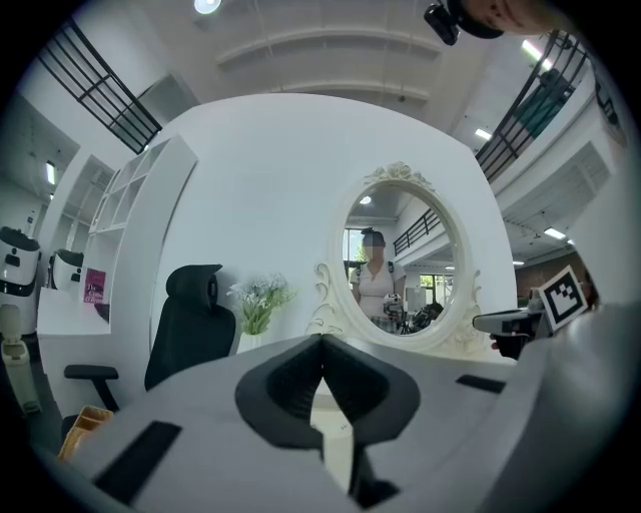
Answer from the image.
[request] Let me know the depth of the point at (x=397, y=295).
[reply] 48.0 cm
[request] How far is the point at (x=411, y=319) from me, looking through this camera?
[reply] 45.1 cm
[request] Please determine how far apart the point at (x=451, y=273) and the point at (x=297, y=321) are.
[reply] 59.9 cm
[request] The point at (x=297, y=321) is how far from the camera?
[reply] 49.3 cm
